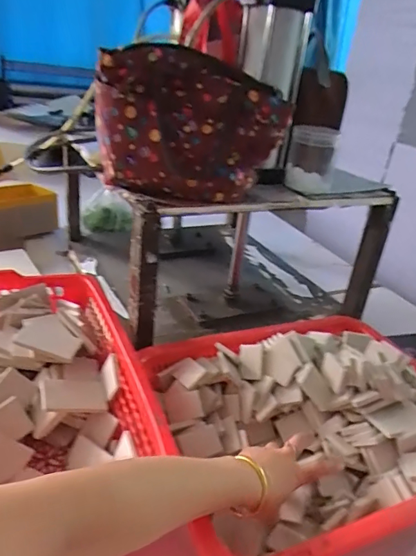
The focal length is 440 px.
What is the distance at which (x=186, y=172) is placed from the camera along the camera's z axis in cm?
63.1

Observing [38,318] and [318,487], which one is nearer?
[318,487]

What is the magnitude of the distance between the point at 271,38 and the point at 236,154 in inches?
7.53

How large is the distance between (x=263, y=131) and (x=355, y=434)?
0.435 metres

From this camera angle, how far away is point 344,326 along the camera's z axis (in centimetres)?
78.8

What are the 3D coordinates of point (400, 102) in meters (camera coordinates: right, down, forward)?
(0.536, -0.490, 1.221)

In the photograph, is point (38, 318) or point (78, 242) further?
point (78, 242)

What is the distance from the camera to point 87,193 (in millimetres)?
1213

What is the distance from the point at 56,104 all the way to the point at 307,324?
206.0cm

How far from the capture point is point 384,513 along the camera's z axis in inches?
18.54

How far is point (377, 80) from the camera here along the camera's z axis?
116.9 cm

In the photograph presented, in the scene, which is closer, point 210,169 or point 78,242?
point 210,169

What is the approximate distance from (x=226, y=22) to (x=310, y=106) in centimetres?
19.0

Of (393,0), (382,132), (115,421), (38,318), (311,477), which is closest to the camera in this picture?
(311,477)

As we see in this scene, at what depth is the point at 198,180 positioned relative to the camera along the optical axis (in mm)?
629

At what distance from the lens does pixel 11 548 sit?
0.874 ft

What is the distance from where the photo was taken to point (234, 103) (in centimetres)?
61.3

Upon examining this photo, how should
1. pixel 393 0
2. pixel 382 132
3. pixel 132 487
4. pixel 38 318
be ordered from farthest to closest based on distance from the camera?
pixel 382 132
pixel 393 0
pixel 38 318
pixel 132 487

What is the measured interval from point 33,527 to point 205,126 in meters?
0.497

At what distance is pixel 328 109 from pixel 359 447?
1.805 feet

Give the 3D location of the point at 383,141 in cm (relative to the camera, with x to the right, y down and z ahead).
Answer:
(50.3, -39.0, 125.3)

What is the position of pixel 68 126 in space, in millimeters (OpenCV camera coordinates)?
(-305, -331, 956)

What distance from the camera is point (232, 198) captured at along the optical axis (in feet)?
2.174
